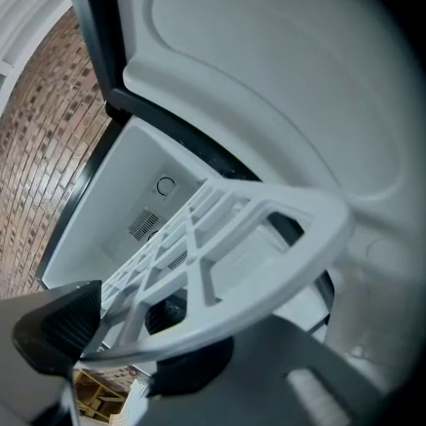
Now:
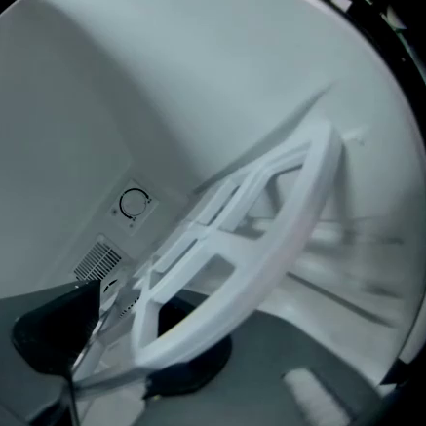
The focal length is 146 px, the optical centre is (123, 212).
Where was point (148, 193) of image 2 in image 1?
[174, 180]
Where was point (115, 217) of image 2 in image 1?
[154, 195]
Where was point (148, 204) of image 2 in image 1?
[174, 186]
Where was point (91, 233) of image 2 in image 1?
[139, 204]
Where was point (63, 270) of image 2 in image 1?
[121, 228]
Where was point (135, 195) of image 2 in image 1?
[166, 181]
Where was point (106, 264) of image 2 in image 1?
[149, 222]
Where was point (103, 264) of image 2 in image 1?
[147, 223]
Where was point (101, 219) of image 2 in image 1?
[146, 196]
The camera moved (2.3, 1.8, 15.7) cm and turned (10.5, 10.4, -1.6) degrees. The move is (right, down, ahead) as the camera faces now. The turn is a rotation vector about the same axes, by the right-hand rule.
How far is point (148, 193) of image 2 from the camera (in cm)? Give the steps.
Same point in image 1: (174, 180)
Lens distortion: small
With the camera's turn undone = (174, 180) rotated by (-10.5, -10.4, 1.6) degrees = (145, 209)
Disparity in y = 209 - 193 = 16 px
Pixels from centre = 209 - 212 = -3 px
Depth = (focal length * move down - pixels from centre * move ahead) / disparity = (146 * 1.8 - (-3) * 15.7) / 16 = (262.8 - (-47.1)) / 16 = 309.9 / 16 = 19.4 cm
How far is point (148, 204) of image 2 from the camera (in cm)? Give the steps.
Same point in image 1: (174, 186)
Lens distortion: small
With the camera's turn undone = (174, 186) rotated by (-10.5, -10.4, 1.6) degrees = (145, 215)
Disparity in y = 215 - 204 = 11 px
Pixels from centre = 215 - 212 = 3 px
Depth = (focal length * move down - pixels from centre * move ahead) / disparity = (146 * 1.8 - 3 * 15.7) / 11 = (262.8 - 47.1) / 11 = 215.7 / 11 = 19.6 cm
